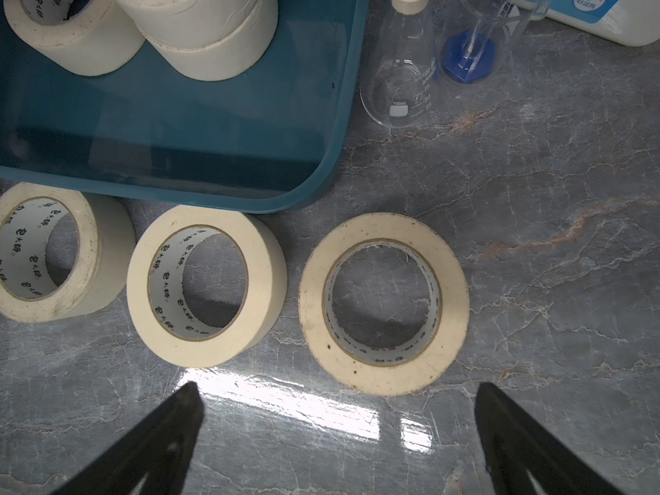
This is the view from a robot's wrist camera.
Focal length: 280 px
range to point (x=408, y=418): 0.22 meters
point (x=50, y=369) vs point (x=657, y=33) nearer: Point (x=657, y=33)
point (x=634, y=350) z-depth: 0.20 meters
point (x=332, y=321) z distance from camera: 0.21 meters
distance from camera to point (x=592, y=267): 0.21 meters
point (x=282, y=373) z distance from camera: 0.23 meters
